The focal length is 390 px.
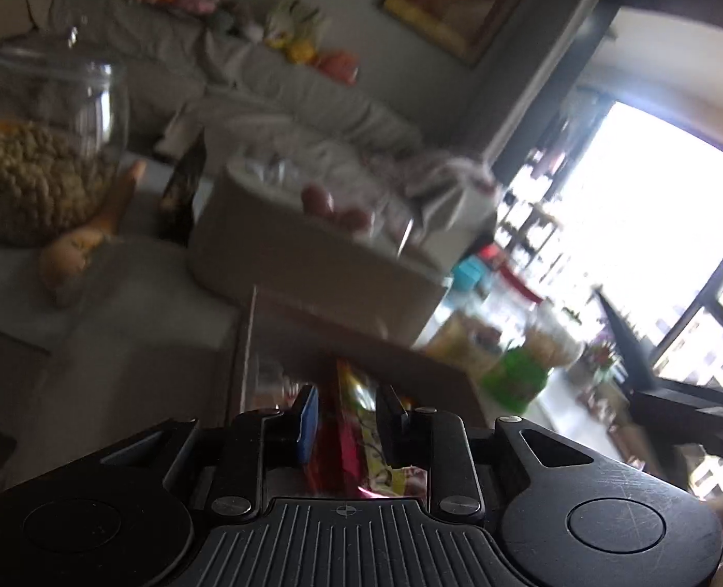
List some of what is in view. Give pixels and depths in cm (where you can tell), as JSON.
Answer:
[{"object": "red snack packet", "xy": [351, 439]}, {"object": "open pink box", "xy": [353, 351], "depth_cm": 27.5}, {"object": "big glass jar", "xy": [40, 155]}, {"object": "beige container", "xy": [312, 258], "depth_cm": 30.2}]

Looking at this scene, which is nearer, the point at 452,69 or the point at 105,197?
the point at 105,197

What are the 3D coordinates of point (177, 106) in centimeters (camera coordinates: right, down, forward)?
(-64.8, -67.7, 115.4)

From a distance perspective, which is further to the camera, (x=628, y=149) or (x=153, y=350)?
(x=628, y=149)

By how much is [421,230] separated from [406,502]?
157.7 cm

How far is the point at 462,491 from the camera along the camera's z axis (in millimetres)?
66

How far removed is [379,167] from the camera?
1673mm

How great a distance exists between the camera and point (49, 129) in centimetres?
33.2

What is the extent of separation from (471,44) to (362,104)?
853mm

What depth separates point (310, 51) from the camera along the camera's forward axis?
166.6 centimetres

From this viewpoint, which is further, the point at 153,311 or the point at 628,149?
the point at 628,149

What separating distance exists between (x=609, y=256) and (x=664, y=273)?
0.522 m

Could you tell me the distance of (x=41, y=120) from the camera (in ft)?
1.046

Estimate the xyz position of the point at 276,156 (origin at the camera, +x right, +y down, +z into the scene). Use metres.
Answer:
(-0.304, -0.494, 1.311)

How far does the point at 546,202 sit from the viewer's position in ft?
10.663

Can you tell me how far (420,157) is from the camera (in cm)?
175.1

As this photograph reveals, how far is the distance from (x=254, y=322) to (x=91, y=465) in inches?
7.40

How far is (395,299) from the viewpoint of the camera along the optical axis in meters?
0.339
